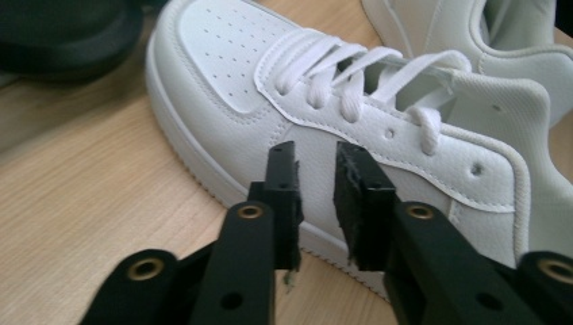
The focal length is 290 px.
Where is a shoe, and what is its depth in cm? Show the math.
Location: (260, 83)
Edge pixels: (153, 107), (528, 200)
Size in pixels = sqrt((528 - 153)^2 + (200 - 107)^2) = 386 px
Actual size: about 17.6 cm
Depth = focal length * actual size / size in pixels = 290 * 17.6 / 386 = 13.2 cm
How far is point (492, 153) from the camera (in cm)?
10.2
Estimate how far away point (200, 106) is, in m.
0.142
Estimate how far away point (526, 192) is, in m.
0.099
